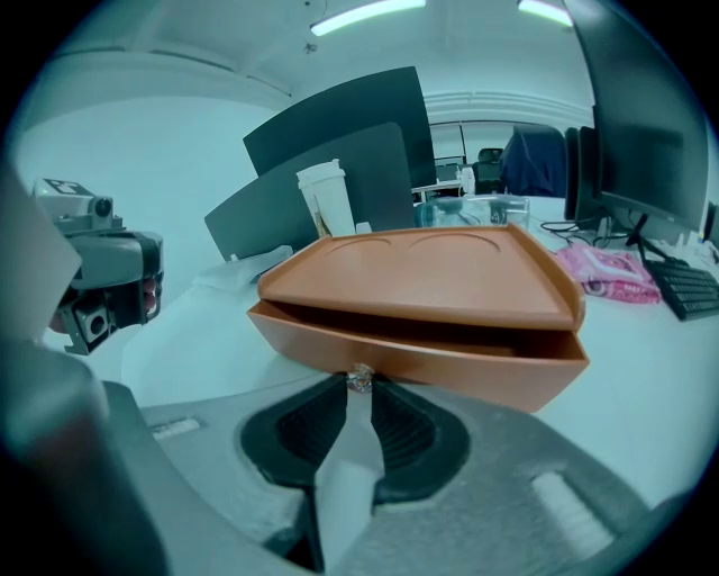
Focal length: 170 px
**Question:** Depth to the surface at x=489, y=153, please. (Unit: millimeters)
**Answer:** The camera is 1391mm from the surface at x=489, y=153.

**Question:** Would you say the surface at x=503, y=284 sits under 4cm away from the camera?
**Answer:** no

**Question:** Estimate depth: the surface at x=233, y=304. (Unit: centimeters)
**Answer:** 33.2cm.

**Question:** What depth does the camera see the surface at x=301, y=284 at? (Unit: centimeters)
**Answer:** Looks like 15.4cm.

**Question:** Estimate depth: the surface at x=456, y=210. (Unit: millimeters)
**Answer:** Roughly 358mm.

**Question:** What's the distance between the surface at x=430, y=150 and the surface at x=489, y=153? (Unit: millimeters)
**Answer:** Approximately 2016mm.

